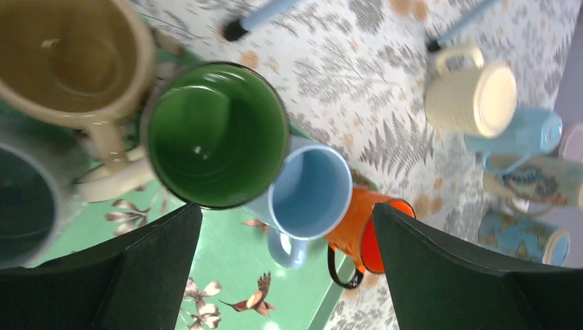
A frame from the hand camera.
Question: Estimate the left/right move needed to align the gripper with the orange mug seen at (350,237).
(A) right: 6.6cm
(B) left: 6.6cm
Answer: (A) right: 6.6cm

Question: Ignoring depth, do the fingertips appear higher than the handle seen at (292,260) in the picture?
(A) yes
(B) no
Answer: (A) yes

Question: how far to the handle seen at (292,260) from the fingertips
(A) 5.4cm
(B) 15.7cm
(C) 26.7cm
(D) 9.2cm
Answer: (B) 15.7cm

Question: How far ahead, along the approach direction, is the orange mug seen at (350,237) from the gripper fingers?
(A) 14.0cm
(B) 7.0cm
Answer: (B) 7.0cm

